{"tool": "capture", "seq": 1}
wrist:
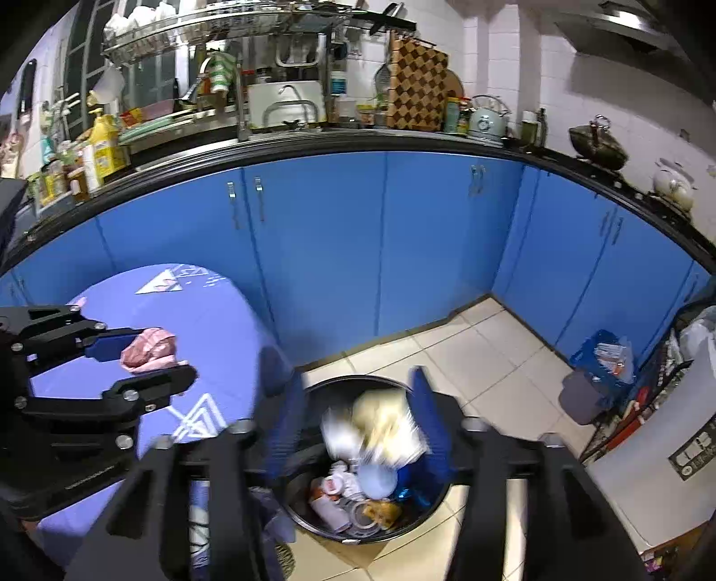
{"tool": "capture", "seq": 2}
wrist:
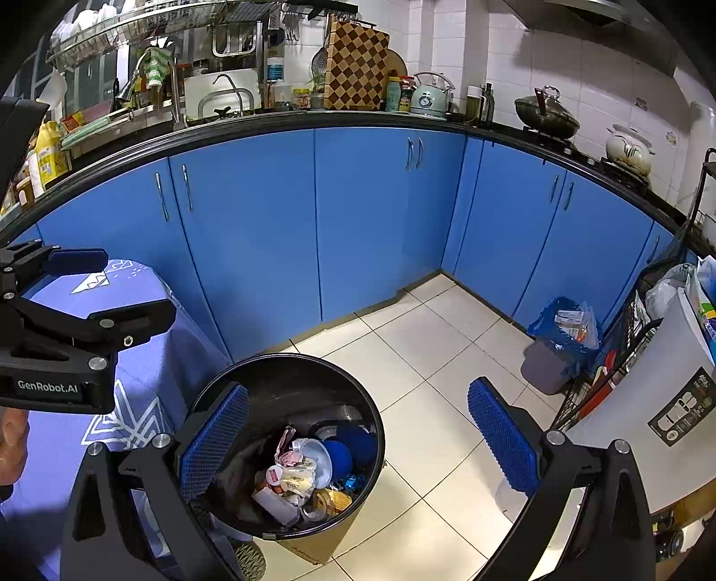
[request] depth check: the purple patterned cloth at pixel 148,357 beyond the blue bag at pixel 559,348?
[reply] no
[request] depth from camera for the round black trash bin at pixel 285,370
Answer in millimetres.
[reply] about 327 millimetres
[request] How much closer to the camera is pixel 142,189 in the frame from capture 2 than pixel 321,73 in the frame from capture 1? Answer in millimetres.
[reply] 399 millimetres
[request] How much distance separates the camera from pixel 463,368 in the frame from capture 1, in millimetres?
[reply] about 993 millimetres
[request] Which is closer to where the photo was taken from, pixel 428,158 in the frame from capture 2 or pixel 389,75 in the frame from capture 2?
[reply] pixel 428,158 in the frame from capture 2
